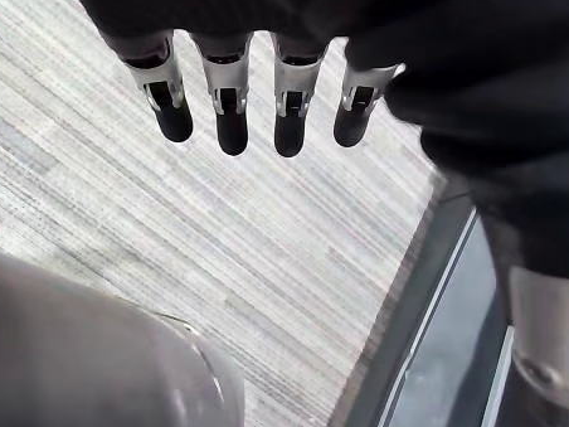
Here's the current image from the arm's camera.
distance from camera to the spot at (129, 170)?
Approx. 60.0cm.

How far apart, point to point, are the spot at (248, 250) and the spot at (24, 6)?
Approx. 50.2cm.

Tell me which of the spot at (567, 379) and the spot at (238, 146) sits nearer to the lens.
The spot at (567, 379).

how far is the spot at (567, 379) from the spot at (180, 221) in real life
Approx. 57.9cm.

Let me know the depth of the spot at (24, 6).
Approx. 59.4cm.

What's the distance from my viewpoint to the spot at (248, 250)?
Approx. 65.5cm.

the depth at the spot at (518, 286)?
Approx. 8.0cm.

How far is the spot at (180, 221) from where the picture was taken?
Approx. 61.5cm.

